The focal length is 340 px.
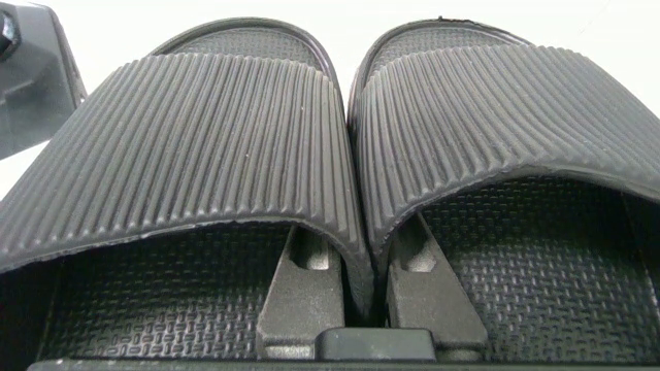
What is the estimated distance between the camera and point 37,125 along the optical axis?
0.339m

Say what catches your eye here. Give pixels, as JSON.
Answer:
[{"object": "black base block", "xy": [376, 342]}]

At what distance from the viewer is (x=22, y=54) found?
1.111 ft

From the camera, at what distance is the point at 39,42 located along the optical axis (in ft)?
1.137

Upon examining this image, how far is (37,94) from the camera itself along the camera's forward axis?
340 mm
